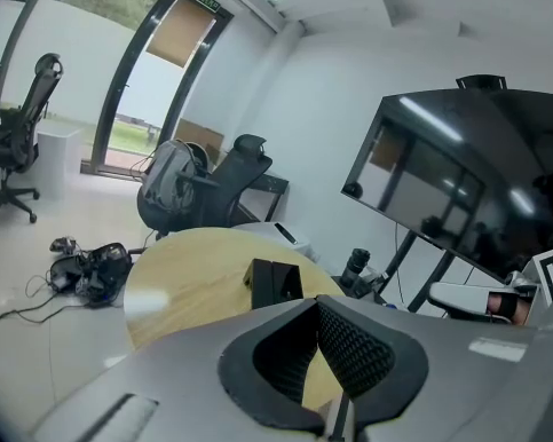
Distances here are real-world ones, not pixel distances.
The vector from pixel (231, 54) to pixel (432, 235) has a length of 2628 millimetres.
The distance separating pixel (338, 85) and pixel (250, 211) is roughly 1488 millimetres.
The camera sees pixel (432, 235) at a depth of 466 millimetres.
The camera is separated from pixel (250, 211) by 1822 millimetres.
